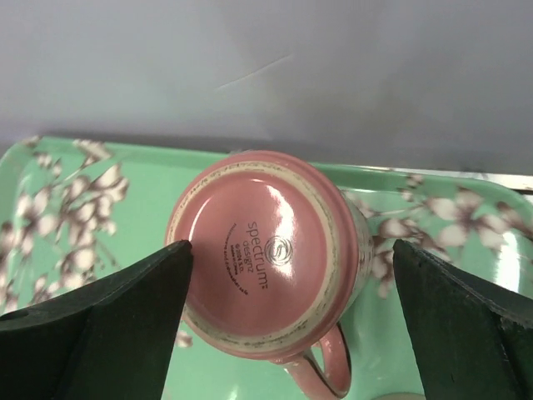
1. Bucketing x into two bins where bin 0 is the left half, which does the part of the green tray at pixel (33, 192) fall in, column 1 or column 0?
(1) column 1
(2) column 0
(2)
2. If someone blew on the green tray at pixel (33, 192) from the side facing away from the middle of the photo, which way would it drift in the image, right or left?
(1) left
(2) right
(2)
